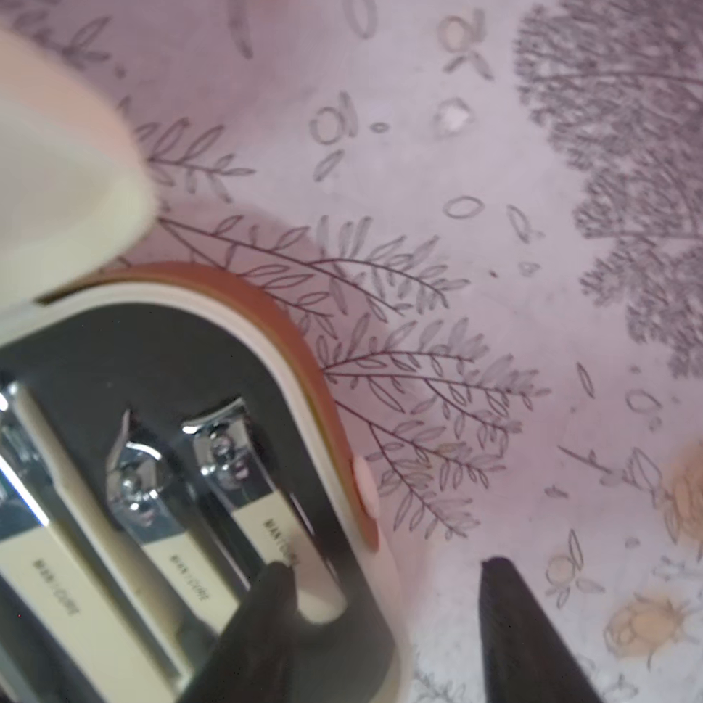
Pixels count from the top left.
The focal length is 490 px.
> Q: how far are the fingertips from the nail clipper set case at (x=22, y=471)?
~2.8 inches.
> does the gripper need to shift right to line up with the smallest clipper at (x=148, y=501)
(Y/N)
N.
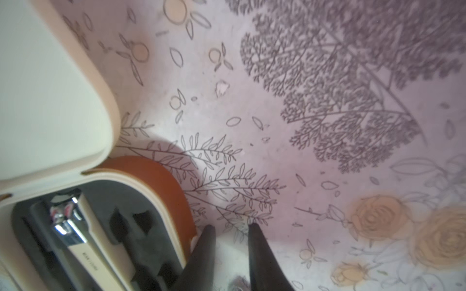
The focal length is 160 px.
> Q: how far are the fingertips from the case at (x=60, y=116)?
~4.1 inches.
